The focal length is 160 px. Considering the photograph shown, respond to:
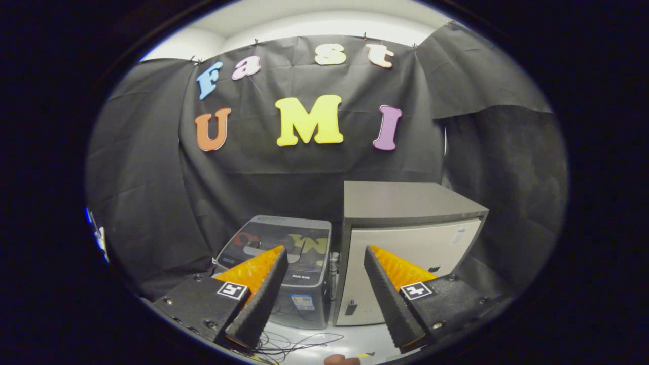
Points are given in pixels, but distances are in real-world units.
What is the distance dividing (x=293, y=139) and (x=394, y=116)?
413 millimetres

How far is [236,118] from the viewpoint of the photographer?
56.2 cm

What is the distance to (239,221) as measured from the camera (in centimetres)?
72.7

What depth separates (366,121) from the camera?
0.572m

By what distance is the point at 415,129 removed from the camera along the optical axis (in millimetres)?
581

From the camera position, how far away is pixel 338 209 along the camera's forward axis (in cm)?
69.8

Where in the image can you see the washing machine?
(308, 287)

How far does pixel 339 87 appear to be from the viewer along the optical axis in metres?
0.527

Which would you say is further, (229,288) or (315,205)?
(315,205)

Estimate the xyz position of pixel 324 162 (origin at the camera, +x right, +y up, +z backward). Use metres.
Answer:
(-0.019, 0.098, -0.621)

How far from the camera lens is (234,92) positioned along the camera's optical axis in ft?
1.682

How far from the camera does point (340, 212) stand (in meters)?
0.703

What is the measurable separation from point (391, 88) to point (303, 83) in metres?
0.358

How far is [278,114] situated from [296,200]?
0.411m

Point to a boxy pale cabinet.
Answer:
[405,238]

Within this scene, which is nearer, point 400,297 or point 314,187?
point 400,297

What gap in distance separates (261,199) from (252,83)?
0.603m

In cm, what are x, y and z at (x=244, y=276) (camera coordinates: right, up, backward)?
(-5.8, -7.2, -8.3)
